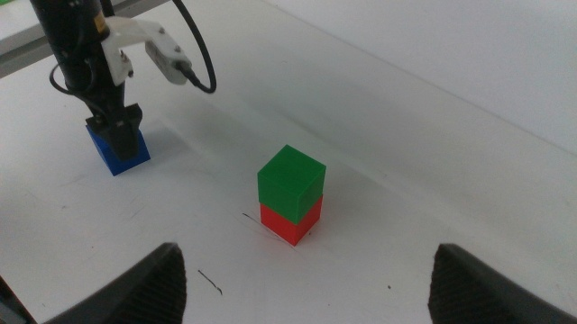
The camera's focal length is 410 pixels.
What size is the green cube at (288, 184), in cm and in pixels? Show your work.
Actual size ~ 6.7 cm
Edges: (273, 209), (307, 155)
Size in pixels = sqrt((307 - 273)**2 + (209 - 155)**2) = 64 px
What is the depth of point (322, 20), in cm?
74.3
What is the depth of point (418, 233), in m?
0.472
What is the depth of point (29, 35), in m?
0.714
